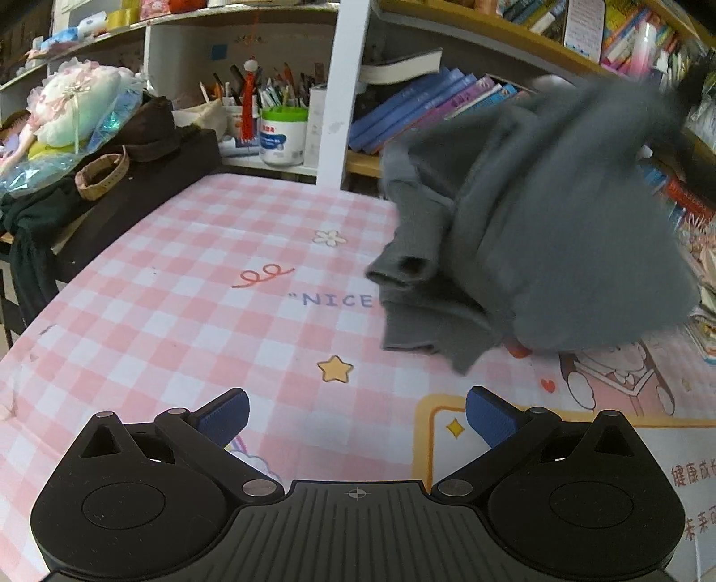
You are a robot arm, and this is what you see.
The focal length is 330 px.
Let me know how far beyond the dark side table at (116, 192) the pen pot at (282, 134) sits along the viewing direction.
(a) 8.5 cm
(b) 16.2 cm
(b) 16.2 cm
Estimate how far from the lens the pink checked tablecloth at (188, 287) is.
(a) 42.3 cm
(b) 63.3 cm
(c) 28.3 cm
(c) 28.3 cm
Find the depth of the spot at (398, 47).
(a) 76.1 cm
(b) 53.5 cm
(c) 108.2 cm
(b) 53.5 cm
From the camera's point of view, is the spot at (134, 288) more than 10 cm away?
(a) No
(b) Yes
(b) Yes
Need depth of the spot at (388, 353) from the camera.
(a) 26.5 cm
(b) 37.6 cm
(c) 53.4 cm
(d) 75.8 cm
(a) 26.5 cm
